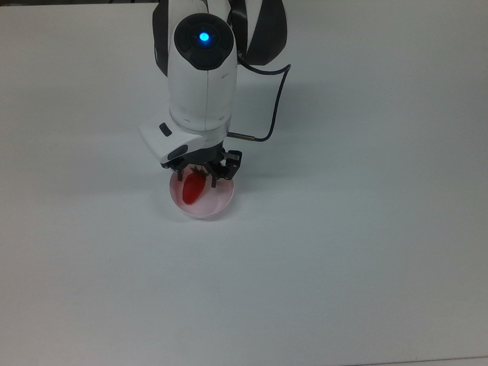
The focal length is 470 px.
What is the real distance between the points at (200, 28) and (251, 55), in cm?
11.5
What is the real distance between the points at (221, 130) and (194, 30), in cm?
15.3
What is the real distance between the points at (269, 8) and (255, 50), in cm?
5.6
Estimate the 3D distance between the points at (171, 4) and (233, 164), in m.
0.266
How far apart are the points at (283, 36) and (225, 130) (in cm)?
14.9
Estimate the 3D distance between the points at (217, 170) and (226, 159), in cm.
5.0
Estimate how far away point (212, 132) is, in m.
0.638
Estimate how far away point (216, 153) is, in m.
0.715
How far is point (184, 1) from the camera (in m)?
0.595
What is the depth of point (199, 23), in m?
0.539
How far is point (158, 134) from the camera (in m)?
0.642
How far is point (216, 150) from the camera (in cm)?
70.7
